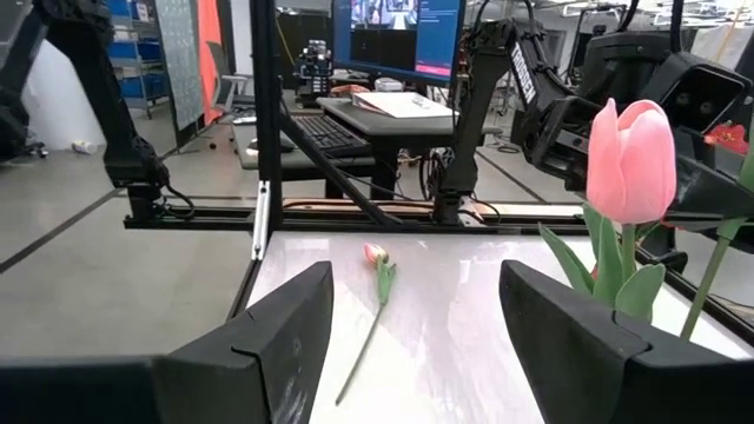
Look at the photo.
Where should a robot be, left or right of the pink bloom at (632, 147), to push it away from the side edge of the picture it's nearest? Right
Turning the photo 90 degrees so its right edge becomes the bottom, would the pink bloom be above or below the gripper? Below
